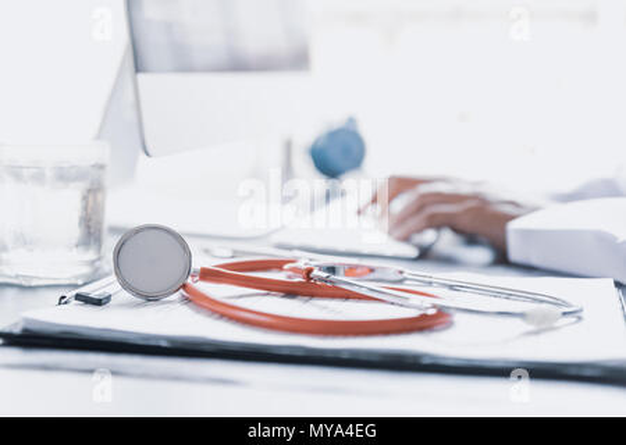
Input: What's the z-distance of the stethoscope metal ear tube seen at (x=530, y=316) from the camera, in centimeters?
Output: about 62.1 cm
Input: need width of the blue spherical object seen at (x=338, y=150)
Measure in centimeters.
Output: about 6.3 cm
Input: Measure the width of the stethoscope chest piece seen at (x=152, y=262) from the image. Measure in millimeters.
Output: about 44 mm
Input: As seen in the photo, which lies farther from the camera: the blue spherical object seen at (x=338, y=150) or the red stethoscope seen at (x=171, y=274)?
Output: the blue spherical object
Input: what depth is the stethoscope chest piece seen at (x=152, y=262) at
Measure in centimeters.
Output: about 67.9 cm
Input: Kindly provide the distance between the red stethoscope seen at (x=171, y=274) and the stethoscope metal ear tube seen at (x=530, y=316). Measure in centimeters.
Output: about 20.9 cm
